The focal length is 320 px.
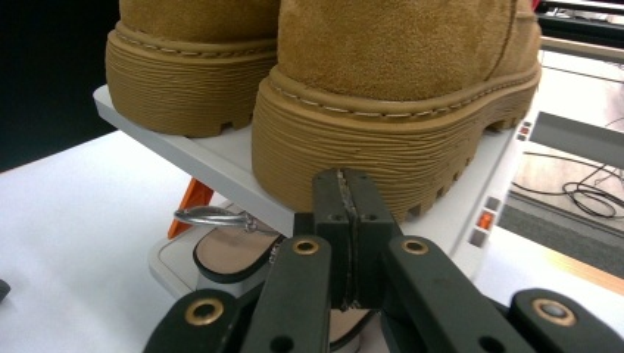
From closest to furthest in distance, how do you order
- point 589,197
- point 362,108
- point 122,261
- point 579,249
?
point 362,108
point 122,261
point 579,249
point 589,197

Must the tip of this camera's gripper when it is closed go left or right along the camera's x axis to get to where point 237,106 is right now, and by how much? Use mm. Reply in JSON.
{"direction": "left", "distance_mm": 48}

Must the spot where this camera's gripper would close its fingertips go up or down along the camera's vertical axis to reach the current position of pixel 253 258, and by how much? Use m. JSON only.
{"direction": "down", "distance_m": 0.057}

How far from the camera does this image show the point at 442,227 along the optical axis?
0.11 metres

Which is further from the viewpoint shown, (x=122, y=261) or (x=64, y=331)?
(x=122, y=261)

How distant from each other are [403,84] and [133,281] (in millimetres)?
291

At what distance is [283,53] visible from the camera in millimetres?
102

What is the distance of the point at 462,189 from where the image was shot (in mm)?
145

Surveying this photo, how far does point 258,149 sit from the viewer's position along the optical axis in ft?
0.38

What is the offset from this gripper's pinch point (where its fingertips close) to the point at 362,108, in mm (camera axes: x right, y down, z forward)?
(6, -26, -20)

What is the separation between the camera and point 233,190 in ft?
0.46

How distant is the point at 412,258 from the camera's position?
6.4 cm

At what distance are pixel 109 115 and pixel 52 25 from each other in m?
0.88

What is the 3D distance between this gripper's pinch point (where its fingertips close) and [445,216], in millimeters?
44

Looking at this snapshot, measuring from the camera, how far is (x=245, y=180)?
0.14 meters

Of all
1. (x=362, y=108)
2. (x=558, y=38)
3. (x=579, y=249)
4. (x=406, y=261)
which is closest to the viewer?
(x=406, y=261)

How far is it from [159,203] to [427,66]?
348 mm

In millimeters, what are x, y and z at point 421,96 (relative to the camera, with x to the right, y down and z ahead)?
(37, -27, 107)

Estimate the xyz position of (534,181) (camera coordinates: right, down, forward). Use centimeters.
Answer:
(116.1, 2.9, 164.9)

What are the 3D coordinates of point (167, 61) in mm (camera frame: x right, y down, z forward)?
(-67, -53, 147)

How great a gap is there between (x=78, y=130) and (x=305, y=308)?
3.635 ft

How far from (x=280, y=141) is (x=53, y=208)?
376 millimetres

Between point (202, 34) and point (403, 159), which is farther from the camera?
point (202, 34)

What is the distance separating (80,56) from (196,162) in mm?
987

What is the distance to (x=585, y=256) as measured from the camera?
126.4 cm

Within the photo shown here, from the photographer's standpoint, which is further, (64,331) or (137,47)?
(64,331)

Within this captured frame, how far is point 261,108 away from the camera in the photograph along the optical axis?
4.25 inches
